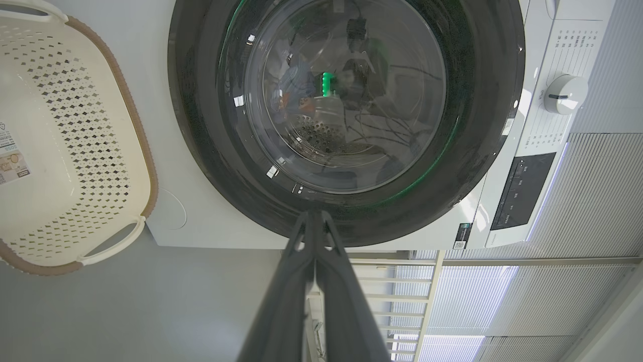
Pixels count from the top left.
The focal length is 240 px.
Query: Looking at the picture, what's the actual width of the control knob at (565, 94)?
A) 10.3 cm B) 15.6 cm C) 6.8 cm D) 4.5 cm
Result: D
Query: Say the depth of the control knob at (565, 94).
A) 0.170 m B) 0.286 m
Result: B
